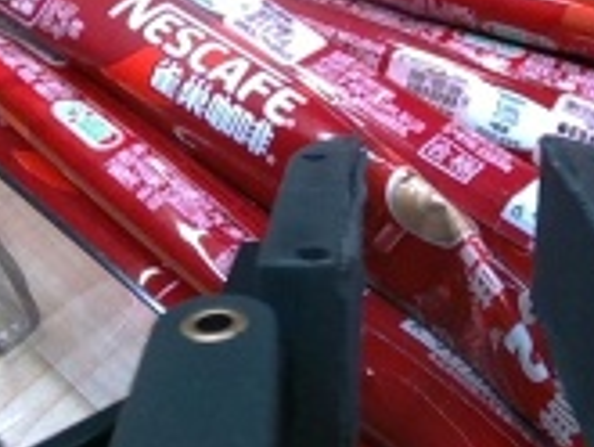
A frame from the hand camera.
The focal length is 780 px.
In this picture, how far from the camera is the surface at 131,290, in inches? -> about 4.9 in
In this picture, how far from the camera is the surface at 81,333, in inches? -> about 6.9 in
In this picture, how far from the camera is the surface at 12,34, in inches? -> about 5.4 in
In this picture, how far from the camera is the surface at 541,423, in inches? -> about 3.7 in
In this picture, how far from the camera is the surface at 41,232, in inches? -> about 5.4 in
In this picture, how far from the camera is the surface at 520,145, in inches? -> about 4.8 in
